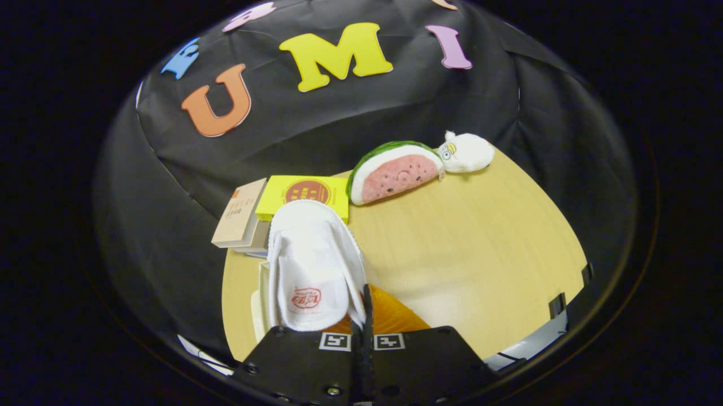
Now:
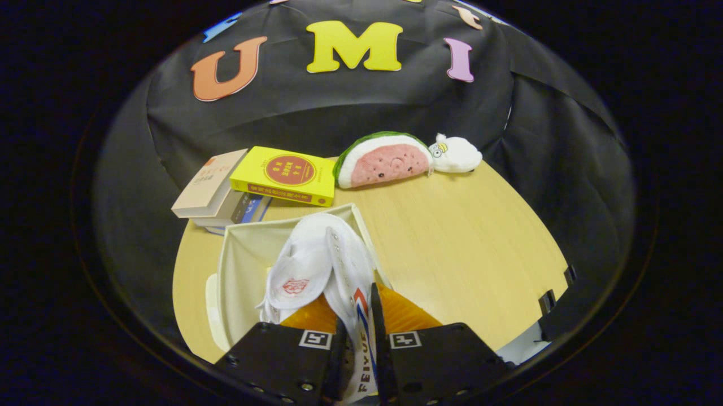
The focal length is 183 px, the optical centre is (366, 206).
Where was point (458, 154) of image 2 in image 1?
[467, 154]
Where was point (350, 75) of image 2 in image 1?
[343, 86]
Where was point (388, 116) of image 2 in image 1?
[394, 120]
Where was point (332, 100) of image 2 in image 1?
[333, 115]
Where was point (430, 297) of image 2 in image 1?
[435, 304]
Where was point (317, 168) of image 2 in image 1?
[331, 190]
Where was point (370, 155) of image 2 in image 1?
[375, 174]
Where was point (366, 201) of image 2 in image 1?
[379, 215]
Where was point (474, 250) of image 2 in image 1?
[484, 257]
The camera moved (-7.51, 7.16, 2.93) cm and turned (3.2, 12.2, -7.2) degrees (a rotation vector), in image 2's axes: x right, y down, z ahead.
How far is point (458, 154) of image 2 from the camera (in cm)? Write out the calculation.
Same point in image 1: (467, 154)
Lens distortion: too large to triangulate
Estimated depth: about 51.7 cm
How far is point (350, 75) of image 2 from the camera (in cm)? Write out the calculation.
Same point in image 1: (343, 86)
Lens distortion: too large to triangulate
Estimated depth: about 49.3 cm
